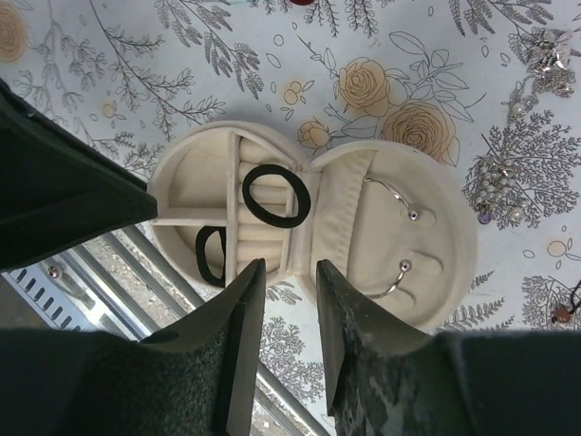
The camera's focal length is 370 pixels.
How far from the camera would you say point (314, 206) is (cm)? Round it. 20 cm.
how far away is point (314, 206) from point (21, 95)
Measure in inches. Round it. 9 in.
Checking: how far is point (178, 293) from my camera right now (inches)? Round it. 11 in.
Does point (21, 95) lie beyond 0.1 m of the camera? Yes.
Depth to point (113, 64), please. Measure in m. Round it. 0.25 m.
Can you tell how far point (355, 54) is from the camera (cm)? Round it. 20 cm.
